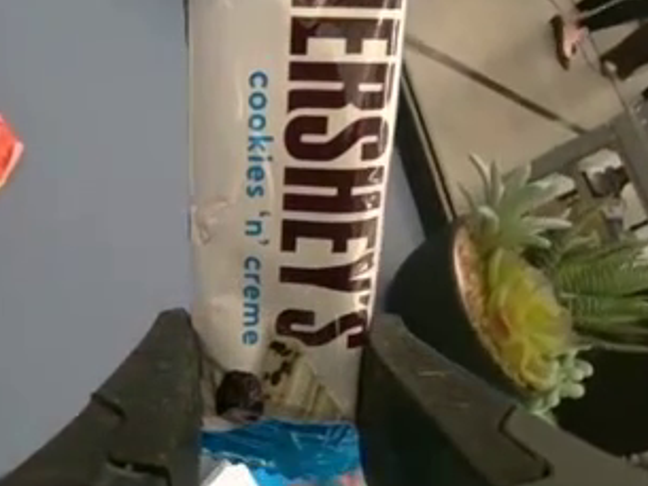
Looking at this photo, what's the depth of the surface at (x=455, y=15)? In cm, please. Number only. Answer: 331.5
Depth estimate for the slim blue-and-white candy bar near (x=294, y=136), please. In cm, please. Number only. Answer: 8.6
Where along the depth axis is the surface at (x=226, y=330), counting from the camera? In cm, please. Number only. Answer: 9.5
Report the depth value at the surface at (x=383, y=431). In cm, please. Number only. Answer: 8.7
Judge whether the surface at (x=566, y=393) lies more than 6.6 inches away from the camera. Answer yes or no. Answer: yes
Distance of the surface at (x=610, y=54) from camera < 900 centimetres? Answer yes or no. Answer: yes
